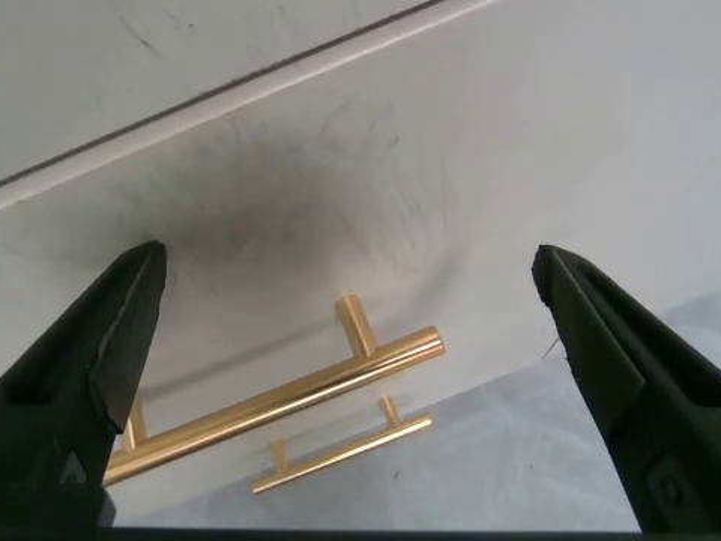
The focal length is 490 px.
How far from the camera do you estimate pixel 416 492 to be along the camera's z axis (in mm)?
606

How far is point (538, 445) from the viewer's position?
1.998ft

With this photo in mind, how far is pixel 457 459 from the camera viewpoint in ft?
2.019

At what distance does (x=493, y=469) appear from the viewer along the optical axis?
0.605 m

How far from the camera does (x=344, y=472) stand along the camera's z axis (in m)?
0.622

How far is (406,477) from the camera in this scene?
2.016 feet

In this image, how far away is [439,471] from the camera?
24.11 inches

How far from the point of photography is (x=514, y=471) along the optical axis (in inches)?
23.69

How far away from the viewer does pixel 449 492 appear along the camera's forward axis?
602mm
